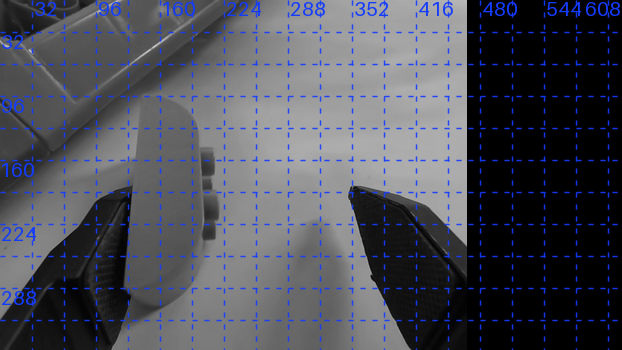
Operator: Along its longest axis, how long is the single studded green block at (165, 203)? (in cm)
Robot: 6cm
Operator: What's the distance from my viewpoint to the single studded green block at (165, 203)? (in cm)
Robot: 7cm
